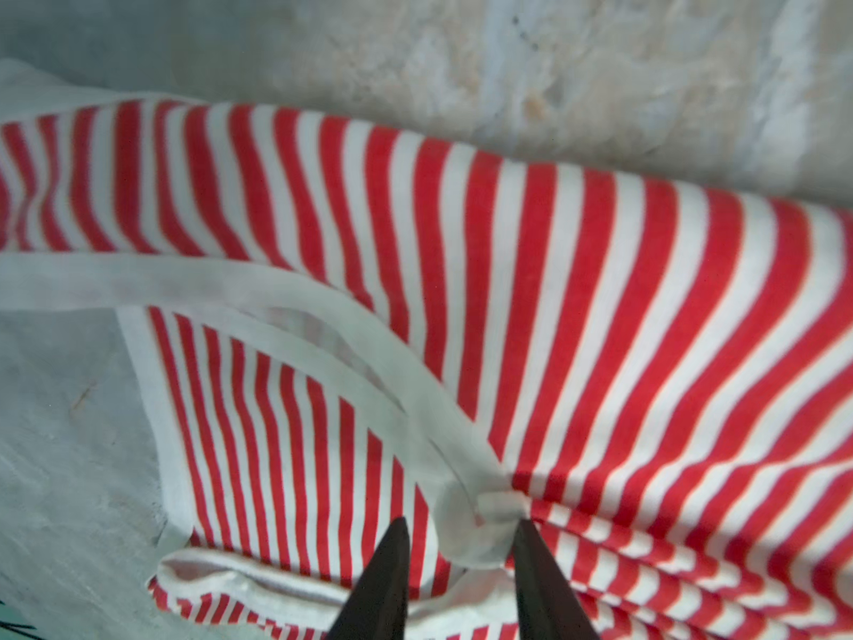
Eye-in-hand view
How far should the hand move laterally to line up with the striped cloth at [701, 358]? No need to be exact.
Right by 49 millimeters
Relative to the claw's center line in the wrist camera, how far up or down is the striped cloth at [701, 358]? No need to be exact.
Up by 51 millimeters
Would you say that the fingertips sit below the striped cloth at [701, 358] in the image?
Yes
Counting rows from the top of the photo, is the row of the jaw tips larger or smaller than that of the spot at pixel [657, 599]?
Smaller
